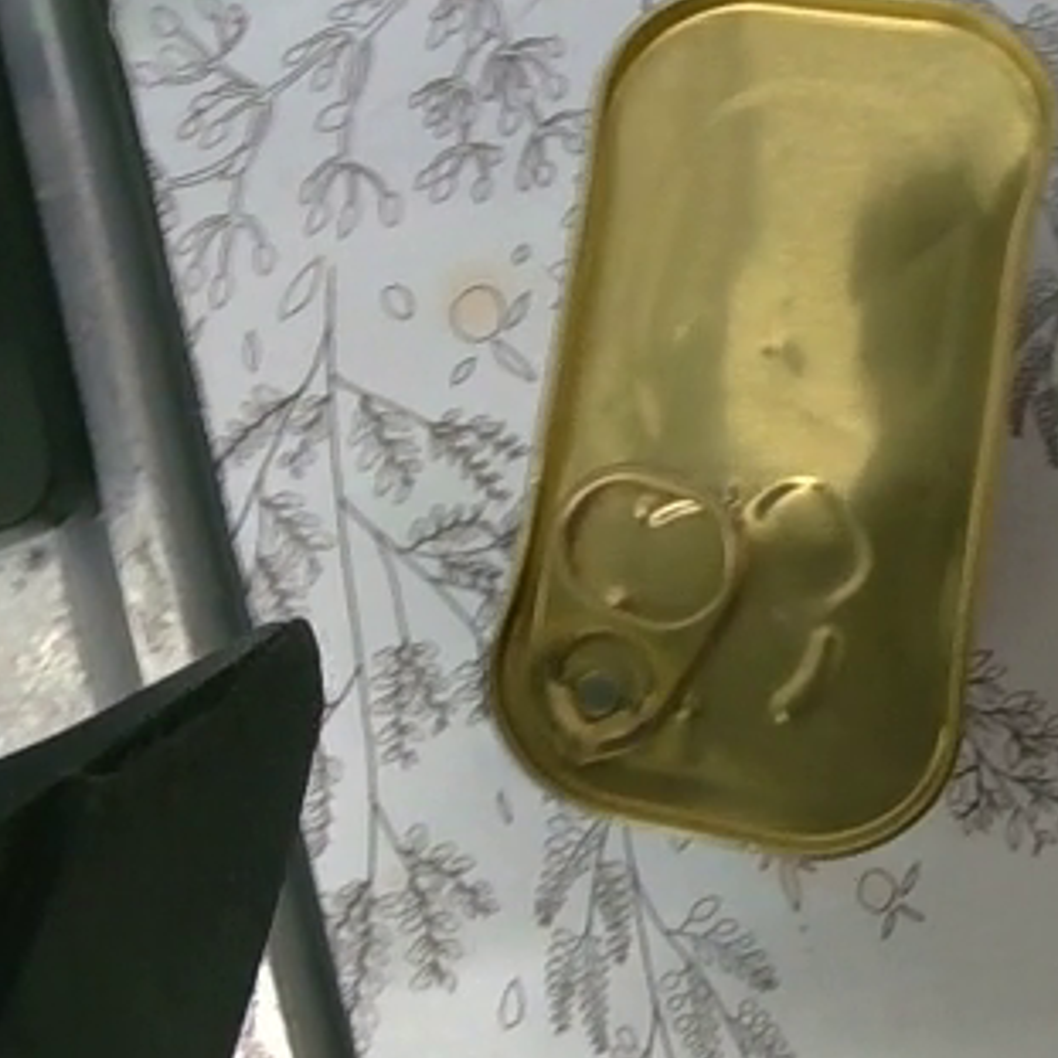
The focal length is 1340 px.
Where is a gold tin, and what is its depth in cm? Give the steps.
Location: (736, 641)
Opposite edges: (552, 375), (996, 446)
Apparent span = sqrt((996 - 552)**2 + (446 - 375)**2) = 450 px
True span ~ 5.3 cm
Distance = focal length * true span / apparent span = 1340 * 5.3 / 450 = 15.8 cm
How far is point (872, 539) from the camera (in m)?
0.15
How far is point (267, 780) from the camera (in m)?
0.13
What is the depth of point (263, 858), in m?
0.13
